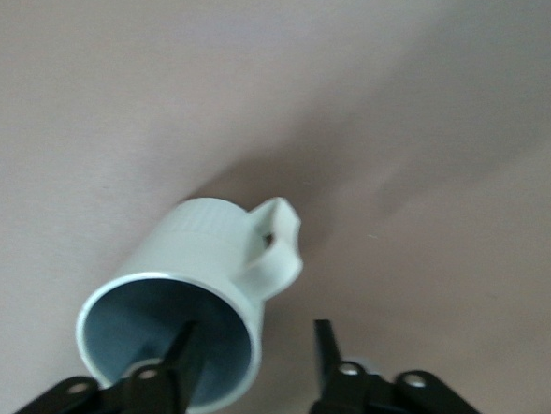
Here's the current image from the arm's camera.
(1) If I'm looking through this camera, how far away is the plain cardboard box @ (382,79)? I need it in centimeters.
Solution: Not in frame.
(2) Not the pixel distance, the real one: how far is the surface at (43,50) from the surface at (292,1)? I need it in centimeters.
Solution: ~14.8 cm.
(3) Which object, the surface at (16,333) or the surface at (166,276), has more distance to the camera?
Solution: The surface at (16,333).
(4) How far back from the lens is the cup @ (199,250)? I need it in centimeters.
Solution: ~15.7 cm.
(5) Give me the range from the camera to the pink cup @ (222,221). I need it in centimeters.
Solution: Pink cup not found.
